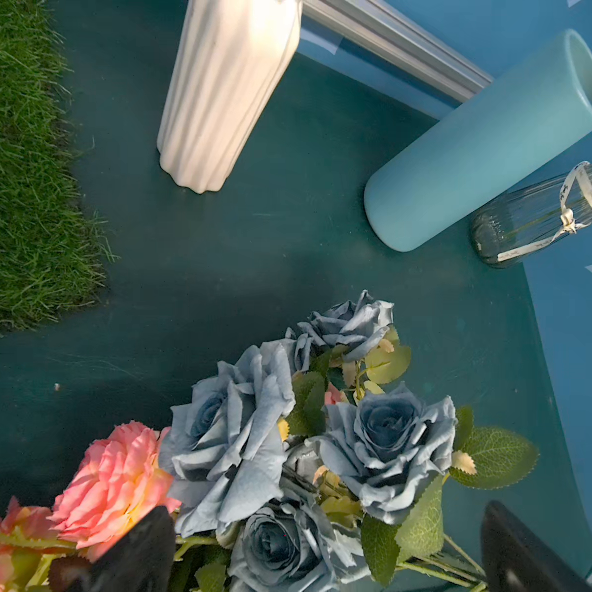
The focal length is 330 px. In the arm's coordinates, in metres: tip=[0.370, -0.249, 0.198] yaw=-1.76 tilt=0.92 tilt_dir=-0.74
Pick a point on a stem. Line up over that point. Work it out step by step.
Stem: pixel (15, 541)
Spot straight below the gripper: (239, 475)
Error right in the image ≈ -0.083 m
Error up in the image ≈ -0.029 m
Image right, in the arm's axes = (cos(yaw), sin(yaw)) = (cos(-1.76), sin(-1.76)) = (-0.188, -0.982)
Image up, in the arm's axes = (-sin(yaw), cos(yaw)) = (0.982, -0.188)
Move = error right * image right + error up * image up = -0.083 * (-0.188, -0.982) + (-0.029) * (0.982, -0.188) = (-0.013, 0.087) m
New position = tip + move = (0.370, -0.249) + (-0.013, 0.087) = (0.357, -0.162) m
Length of the move = sqrt((-0.013)^2 + 0.087^2) = 0.088 m
Lined up before moving (within 0.02 m)? 0.088 >= 0.02, so no
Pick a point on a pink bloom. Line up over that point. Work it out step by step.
Pink bloom: pixel (121, 484)
Spot straight below the gripper: (239, 475)
Error right in the image ≈ -0.043 m
Error up in the image ≈ -0.005 m
Image right, in the arm's axes = (cos(yaw), sin(yaw)) = (cos(-1.76), sin(-1.76)) = (-0.188, -0.982)
Image up, in the arm's axes = (-sin(yaw), cos(yaw)) = (0.982, -0.188)
Move = error right * image right + error up * image up = -0.043 * (-0.188, -0.982) + (-0.005) * (0.982, -0.188) = (0.003, 0.043) m
New position = tip + move = (0.370, -0.249) + (0.003, 0.043) = (0.373, -0.206) m
Length of the move = sqrt(0.003^2 + 0.043^2) = 0.043 m
Lined up before moving (within 0.02 m)? 0.043 >= 0.02, so no
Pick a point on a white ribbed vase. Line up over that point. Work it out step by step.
White ribbed vase: pixel (239, 35)
Spot straight below the gripper: (239, 475)
Error right in the image ≈ -0.027 m
Error up in the image ≈ 0.188 m
Image right, in the arm's axes = (cos(yaw), sin(yaw)) = (cos(-1.76), sin(-1.76)) = (-0.188, -0.982)
Image up, in the arm's axes = (-sin(yaw), cos(yaw)) = (0.982, -0.188)
Move = error right * image right + error up * image up = -0.027 * (-0.188, -0.982) + 0.188 * (0.982, -0.188) = (0.190, -0.009) m
New position = tip + move = (0.370, -0.249) + (0.190, -0.009) = (0.560, -0.258) m
Length of the move = sqrt(0.190^2 + (-0.009)^2) = 0.190 m
Lined up before moving (within 0.02 m)? 0.190 >= 0.02, so no
